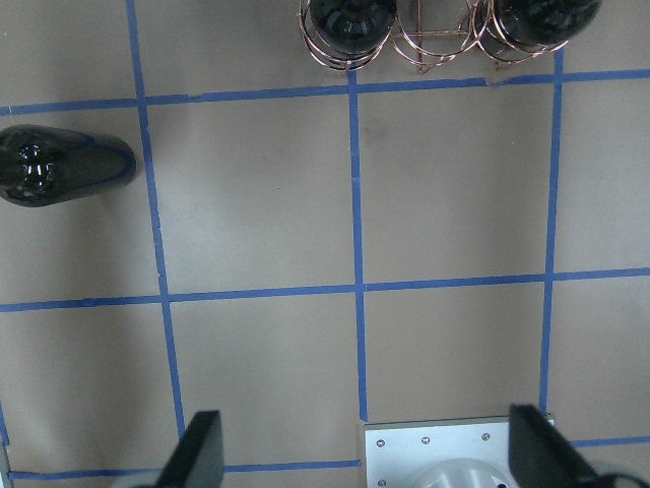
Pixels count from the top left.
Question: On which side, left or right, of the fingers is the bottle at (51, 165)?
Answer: left

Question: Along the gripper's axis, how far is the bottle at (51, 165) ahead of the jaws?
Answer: around 0.248 meters

